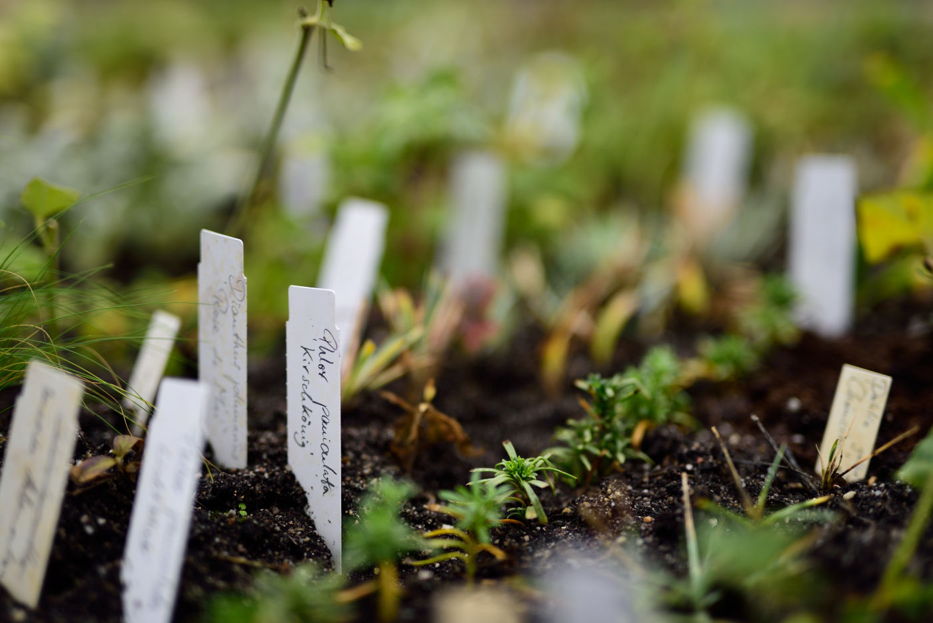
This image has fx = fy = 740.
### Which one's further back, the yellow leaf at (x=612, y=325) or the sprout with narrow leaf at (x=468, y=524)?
The yellow leaf

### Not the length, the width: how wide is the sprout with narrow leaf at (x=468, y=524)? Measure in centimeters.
3 centimeters

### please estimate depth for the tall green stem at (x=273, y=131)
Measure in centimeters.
30 centimeters

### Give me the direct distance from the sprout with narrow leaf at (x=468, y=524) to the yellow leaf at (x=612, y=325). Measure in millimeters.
192 millimeters

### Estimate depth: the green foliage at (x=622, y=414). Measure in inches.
11 inches

